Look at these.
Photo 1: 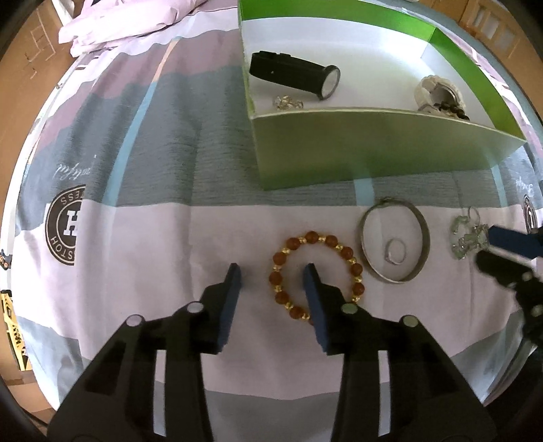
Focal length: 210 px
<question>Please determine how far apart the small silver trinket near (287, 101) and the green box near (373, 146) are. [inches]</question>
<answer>3.2</answer>
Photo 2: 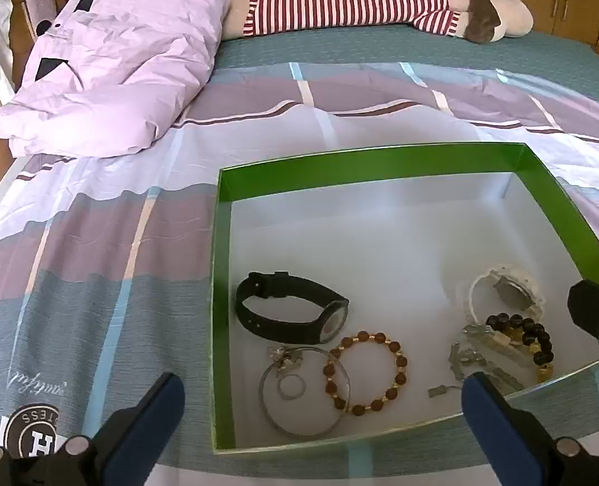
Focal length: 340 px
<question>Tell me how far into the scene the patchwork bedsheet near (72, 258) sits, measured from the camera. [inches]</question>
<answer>12.6</answer>
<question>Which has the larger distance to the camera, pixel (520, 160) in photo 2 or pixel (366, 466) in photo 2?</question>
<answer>pixel (520, 160) in photo 2</answer>
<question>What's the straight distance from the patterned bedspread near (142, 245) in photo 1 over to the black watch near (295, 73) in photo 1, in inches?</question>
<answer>6.8</answer>
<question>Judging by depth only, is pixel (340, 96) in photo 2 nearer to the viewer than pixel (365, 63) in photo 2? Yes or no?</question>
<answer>yes</answer>
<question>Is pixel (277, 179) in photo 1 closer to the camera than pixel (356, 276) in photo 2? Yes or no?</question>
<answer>yes</answer>
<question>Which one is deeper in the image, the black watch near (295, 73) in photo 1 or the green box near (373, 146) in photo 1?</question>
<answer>black watch</answer>
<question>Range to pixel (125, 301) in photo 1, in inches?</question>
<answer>4.7</answer>
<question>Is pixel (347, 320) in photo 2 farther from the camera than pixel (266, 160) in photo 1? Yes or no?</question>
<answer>yes</answer>
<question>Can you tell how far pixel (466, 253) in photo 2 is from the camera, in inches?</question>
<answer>10.9</answer>
